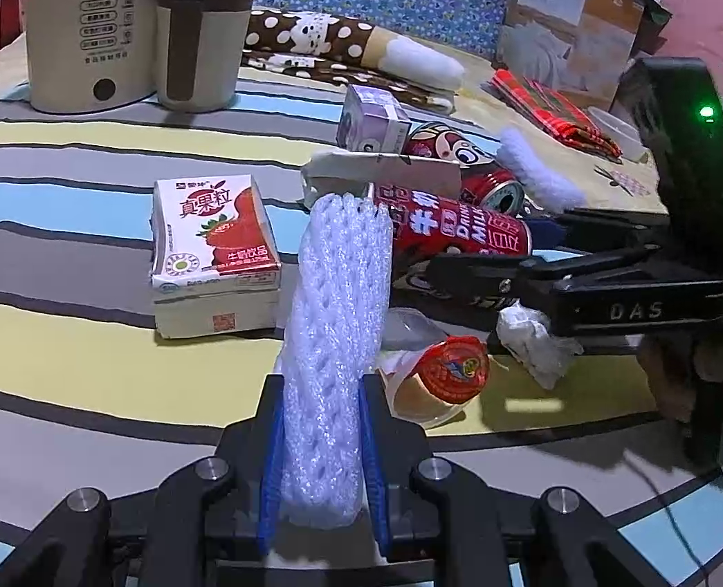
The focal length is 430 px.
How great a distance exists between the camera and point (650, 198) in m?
0.796

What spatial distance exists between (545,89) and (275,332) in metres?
1.215

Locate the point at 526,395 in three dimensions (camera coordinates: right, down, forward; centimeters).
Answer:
(8.1, 5.0, 19.3)

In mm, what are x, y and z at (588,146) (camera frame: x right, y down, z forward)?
(547, -341, 868)

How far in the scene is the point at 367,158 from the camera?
0.758ft

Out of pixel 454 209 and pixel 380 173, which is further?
pixel 380 173

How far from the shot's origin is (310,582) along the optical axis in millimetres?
110

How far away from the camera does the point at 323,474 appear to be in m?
0.098

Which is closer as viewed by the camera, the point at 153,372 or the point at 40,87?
the point at 153,372

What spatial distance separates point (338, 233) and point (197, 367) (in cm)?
7.7

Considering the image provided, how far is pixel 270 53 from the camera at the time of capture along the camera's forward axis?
2.248ft

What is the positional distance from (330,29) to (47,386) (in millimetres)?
759

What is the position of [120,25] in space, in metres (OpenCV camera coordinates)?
(-0.195, -0.221, 0.258)

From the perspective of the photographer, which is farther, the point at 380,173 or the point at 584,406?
the point at 380,173

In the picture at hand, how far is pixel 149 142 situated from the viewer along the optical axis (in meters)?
0.273

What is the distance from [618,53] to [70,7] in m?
1.480

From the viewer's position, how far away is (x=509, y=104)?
3.211ft

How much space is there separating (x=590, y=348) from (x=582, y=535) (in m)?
0.202

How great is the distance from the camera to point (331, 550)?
120 millimetres

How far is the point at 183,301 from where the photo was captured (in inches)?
5.97

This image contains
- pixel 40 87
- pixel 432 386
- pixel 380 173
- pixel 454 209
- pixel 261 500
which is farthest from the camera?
pixel 40 87

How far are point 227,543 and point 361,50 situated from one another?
79.3 cm

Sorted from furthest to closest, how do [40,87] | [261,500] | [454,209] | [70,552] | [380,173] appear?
[40,87], [380,173], [454,209], [261,500], [70,552]
